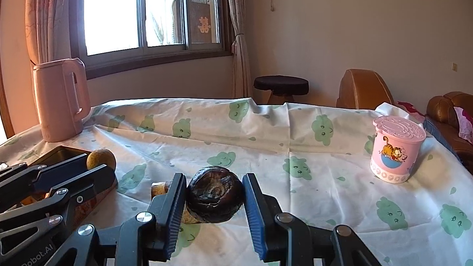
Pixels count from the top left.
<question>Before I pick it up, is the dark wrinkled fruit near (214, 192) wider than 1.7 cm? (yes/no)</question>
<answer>yes</answer>
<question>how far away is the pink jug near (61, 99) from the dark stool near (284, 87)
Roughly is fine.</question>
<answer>Approximately 185 cm.</answer>
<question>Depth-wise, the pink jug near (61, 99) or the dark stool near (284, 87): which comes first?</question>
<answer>Pretty sure it's the pink jug.</answer>
